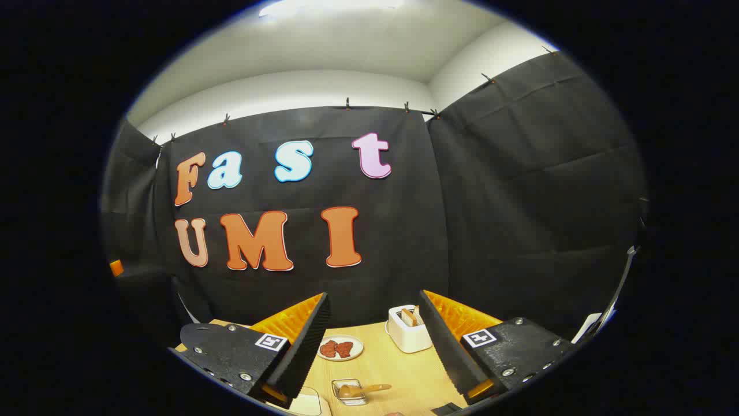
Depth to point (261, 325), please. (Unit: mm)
88 mm
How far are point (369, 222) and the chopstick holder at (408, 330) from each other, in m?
0.55 m
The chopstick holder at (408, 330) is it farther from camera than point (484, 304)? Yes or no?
no
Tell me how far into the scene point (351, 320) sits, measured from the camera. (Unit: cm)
78 cm
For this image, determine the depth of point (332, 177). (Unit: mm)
836 mm
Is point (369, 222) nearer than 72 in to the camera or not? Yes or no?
yes
